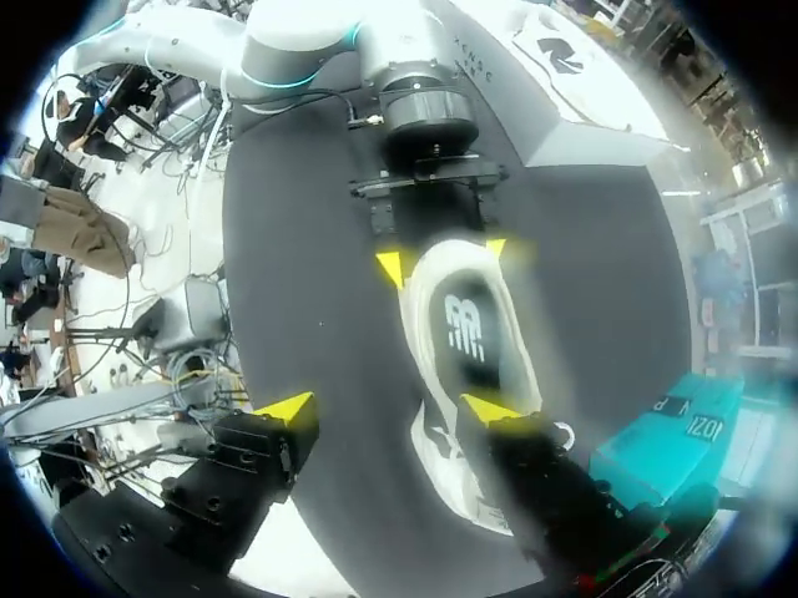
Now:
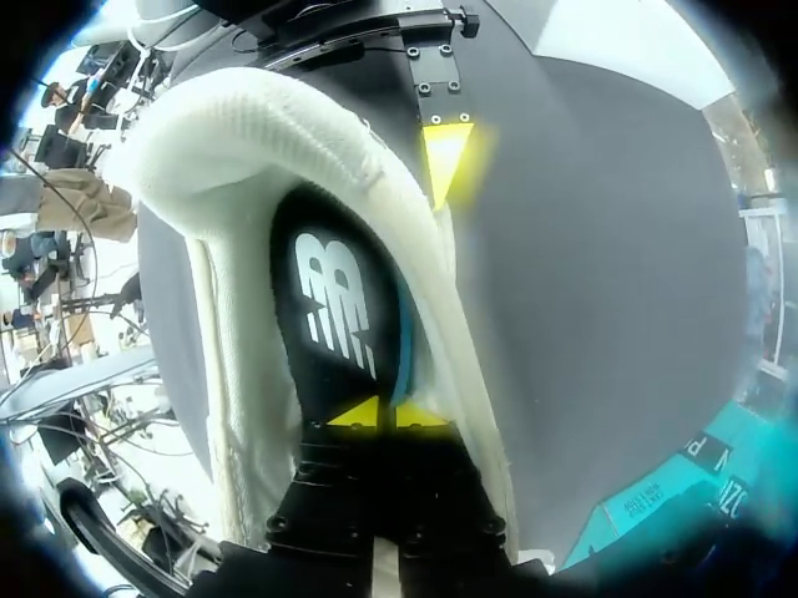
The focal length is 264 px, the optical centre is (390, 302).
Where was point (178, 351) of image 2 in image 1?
[286, 372]
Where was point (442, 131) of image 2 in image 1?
[493, 243]
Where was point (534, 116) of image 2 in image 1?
[526, 217]
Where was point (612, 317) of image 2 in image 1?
[571, 322]
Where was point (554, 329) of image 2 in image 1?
[540, 331]
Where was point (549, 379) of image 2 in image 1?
[541, 358]
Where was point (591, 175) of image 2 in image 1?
[555, 247]
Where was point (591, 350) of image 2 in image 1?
[562, 341]
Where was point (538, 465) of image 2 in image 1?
[544, 415]
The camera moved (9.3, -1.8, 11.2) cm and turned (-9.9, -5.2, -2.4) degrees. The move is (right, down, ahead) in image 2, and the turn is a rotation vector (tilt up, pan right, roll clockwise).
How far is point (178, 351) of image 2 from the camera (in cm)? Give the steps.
In image 1: (286, 372)
Lens distortion: too large to triangulate
Depth ≈ 17.1 cm
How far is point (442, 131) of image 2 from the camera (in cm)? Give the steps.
In image 1: (493, 243)
Lens distortion: too large to triangulate
Depth ≈ 8.3 cm
